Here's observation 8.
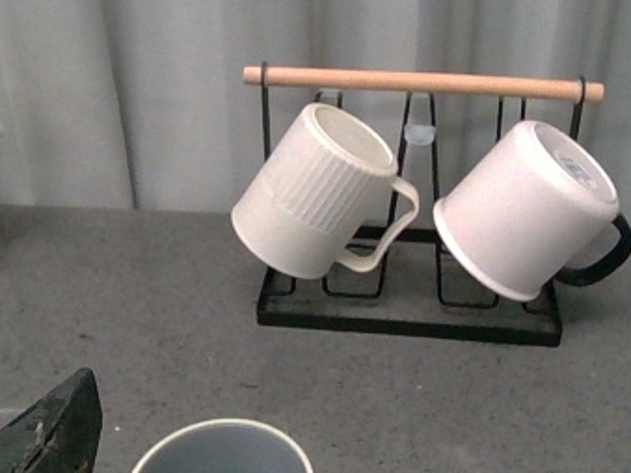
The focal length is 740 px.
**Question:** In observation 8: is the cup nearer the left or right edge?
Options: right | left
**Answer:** right

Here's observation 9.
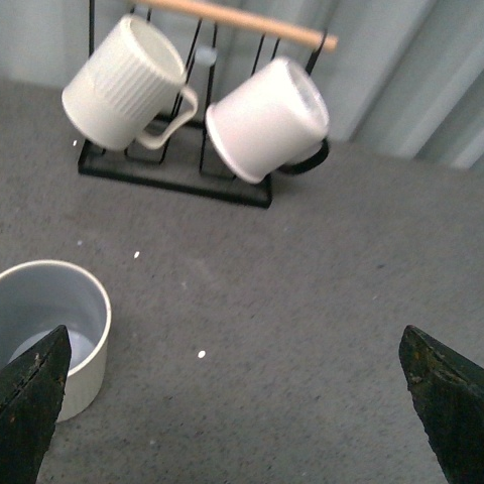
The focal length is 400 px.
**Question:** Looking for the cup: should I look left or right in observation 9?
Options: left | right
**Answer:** left

